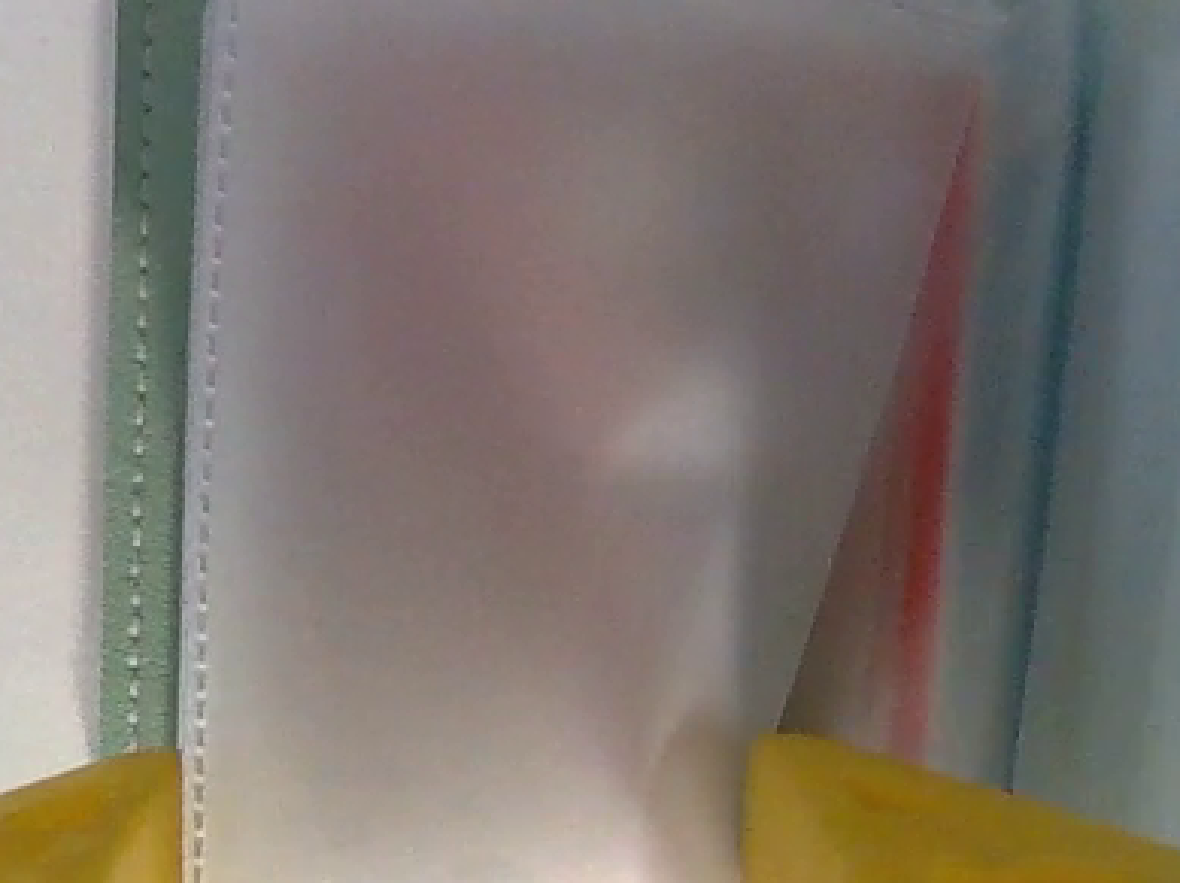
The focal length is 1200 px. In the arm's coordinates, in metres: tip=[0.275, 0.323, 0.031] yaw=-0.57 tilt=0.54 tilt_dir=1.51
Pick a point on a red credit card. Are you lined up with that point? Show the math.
Red credit card: pixel (929, 447)
Going straight down, the gripper lands at: (488, 780)
Error right in the image ≈ 0.035 m
Error up in the image ≈ 0.027 m
Image right, in the arm's axes = (cos(yaw), sin(yaw)) = (cos(-0.57), sin(-0.57)) = (0.842, -0.540)
Image up, in the arm's axes = (-sin(yaw), cos(yaw)) = (0.540, 0.842)
Move = error right × image right + error up × image up = 0.035 × (0.842, -0.540) + 0.027 × (0.540, 0.842) = (0.044, 0.004) m
New position = tip + move = (0.275, 0.323) + (0.044, 0.004) = (0.319, 0.327) m
Distance to move = √(0.044² + 0.004²) = 0.044 m
Lined up (within 0.02 m)? 0.044 ≥ 0.02, so no
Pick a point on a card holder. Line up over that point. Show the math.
Card holder: pixel (150, 326)
Going straight down, the gripper lands at: (488, 780)
Error right in the image ≈ -0.037 m
Error up in the image ≈ 0.039 m
Image right, in the arm's axes = (cos(yaw), sin(yaw)) = (cos(-0.57), sin(-0.57)) = (0.842, -0.540)
Image up, in the arm's axes = (-sin(yaw), cos(yaw)) = (0.540, 0.842)
Move = error right × image right + error up × image up = -0.037 × (0.842, -0.540) + 0.039 × (0.540, 0.842) = (-0.010, 0.053) m
New position = tip + move = (0.275, 0.323) + (-0.010, 0.053) = (0.265, 0.376) m
Distance to move = √((-0.010)² + 0.053²) = 0.054 m
Lined up to begin with (within 0.02 m)? 0.054 ≥ 0.02, so no
